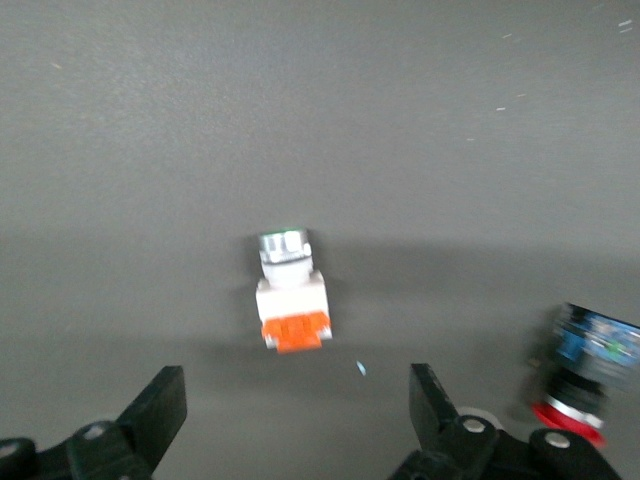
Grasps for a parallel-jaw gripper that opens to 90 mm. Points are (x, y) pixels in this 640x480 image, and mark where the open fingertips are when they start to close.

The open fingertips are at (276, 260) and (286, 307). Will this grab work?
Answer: No

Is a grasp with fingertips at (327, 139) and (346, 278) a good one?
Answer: No

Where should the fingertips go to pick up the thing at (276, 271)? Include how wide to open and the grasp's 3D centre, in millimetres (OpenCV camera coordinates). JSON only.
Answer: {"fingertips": [[239, 290], [340, 274]], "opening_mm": 58, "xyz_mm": [-19, 22, 222]}

